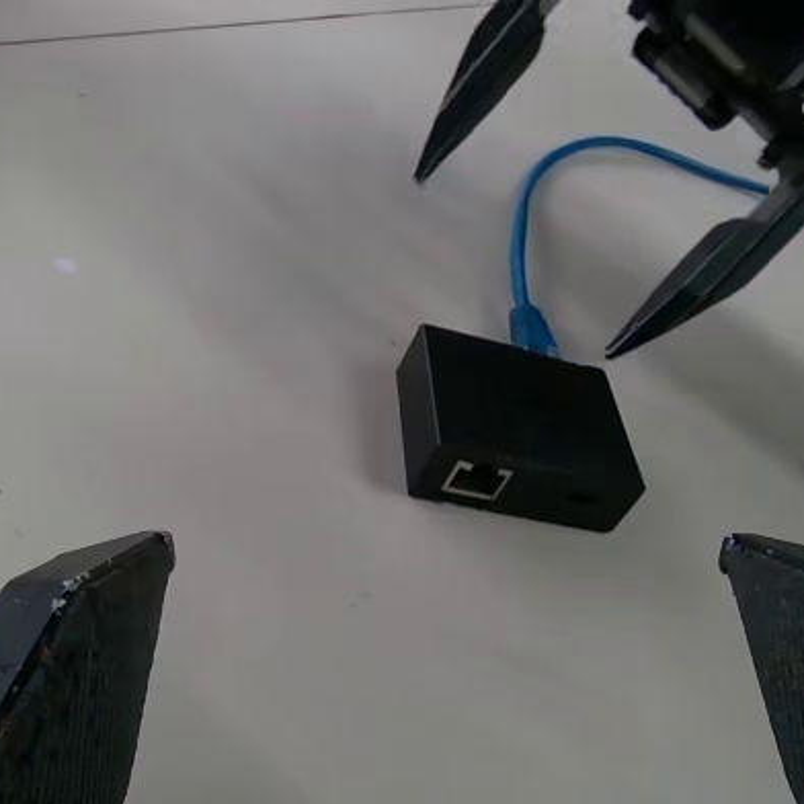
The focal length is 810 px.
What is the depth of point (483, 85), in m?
0.22
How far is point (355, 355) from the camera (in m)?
0.21
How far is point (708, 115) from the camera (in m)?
0.21
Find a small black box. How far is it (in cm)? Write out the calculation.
Location: (513, 431)
Edge pixels: (401, 407), (629, 450)
Apparent size = √((629 - 401)² + (450 - 407)²) = 232 px
True size ≈ 5.7 cm
Depth = focal length · true size / apparent size = 810 · 5.7 / 232 = 19.9 cm
